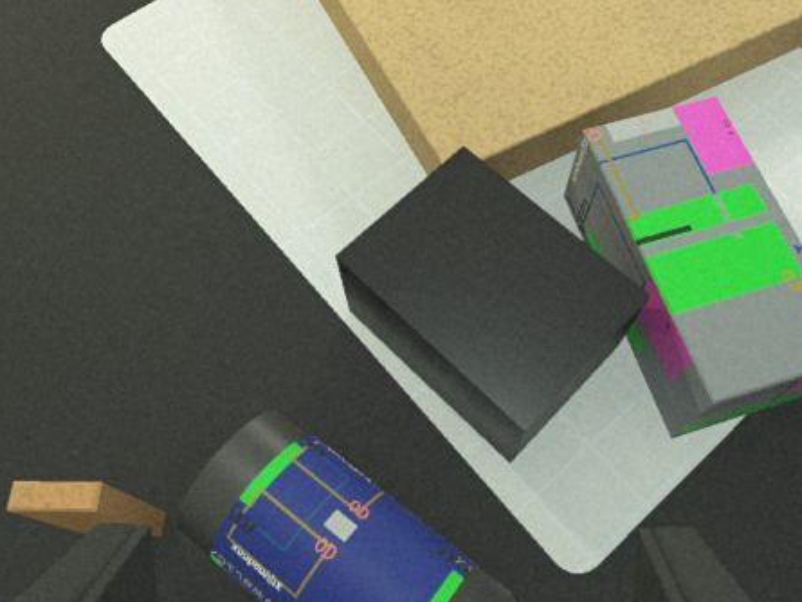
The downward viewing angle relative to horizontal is 66 degrees.
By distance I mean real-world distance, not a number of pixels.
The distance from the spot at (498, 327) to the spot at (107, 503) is 0.132 m.
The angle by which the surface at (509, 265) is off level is 0 degrees.
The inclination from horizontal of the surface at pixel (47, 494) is 0 degrees.
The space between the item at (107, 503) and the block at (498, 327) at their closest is 0.100 m.
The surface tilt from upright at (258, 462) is 76 degrees.
